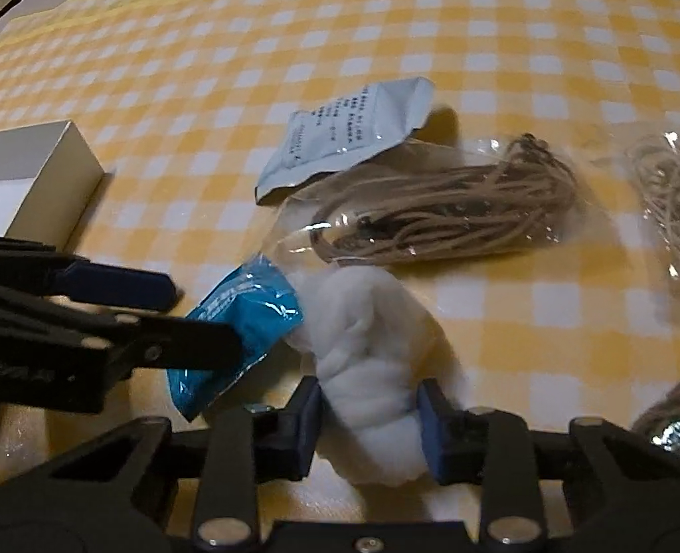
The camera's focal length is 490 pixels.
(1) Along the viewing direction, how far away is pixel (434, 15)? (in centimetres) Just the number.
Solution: 30.0
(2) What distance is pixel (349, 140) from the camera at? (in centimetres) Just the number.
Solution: 21.6
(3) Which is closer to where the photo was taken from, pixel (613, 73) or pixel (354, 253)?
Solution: pixel (354, 253)
